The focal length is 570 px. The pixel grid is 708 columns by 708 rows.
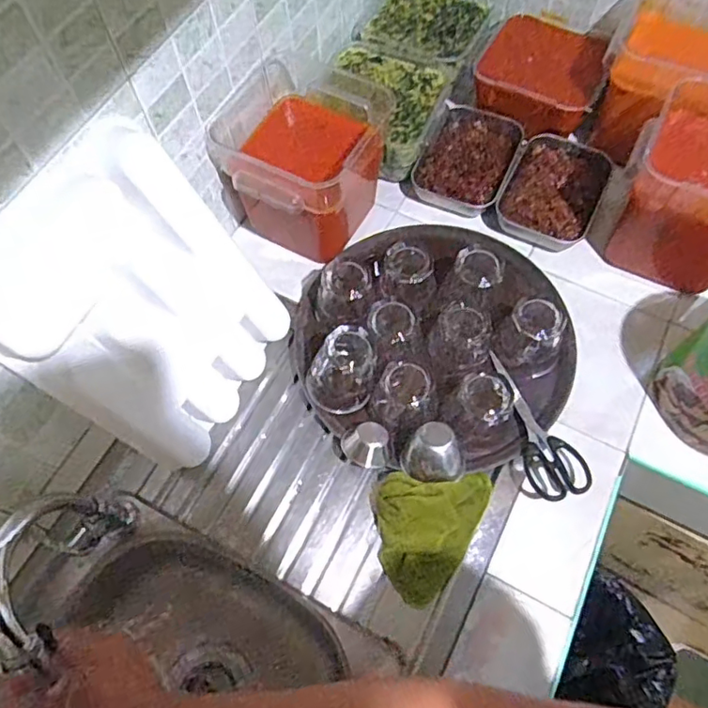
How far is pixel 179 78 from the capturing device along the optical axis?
595mm

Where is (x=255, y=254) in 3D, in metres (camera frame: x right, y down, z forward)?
(-0.138, -0.139, 0.800)

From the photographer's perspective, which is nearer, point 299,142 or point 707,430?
point 707,430

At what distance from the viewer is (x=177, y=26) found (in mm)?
564

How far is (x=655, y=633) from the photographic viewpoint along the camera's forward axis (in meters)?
1.069

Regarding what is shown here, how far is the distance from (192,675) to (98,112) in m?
0.639

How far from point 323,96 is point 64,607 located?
68.9cm

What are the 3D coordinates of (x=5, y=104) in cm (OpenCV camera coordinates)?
(-26.7, -19.1, 43.7)

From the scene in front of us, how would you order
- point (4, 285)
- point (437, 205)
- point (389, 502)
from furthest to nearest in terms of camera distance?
point (437, 205) > point (389, 502) > point (4, 285)

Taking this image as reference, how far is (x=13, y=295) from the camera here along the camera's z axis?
490 millimetres

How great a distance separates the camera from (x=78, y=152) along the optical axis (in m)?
0.506

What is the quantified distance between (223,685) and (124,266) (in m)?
0.510

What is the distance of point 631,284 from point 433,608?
502 millimetres

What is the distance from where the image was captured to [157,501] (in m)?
0.665

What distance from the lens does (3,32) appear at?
41.3cm

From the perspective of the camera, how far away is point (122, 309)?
0.558 metres

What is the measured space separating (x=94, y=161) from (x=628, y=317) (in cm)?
65.6

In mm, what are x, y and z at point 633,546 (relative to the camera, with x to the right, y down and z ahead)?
(445, 307, 909)

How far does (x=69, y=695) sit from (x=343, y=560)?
28.6 centimetres

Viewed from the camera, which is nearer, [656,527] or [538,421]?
[538,421]

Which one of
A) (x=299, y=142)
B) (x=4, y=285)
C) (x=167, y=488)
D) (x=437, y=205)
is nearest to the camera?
(x=4, y=285)

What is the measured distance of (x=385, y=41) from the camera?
0.880 metres

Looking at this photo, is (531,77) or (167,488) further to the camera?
(531,77)
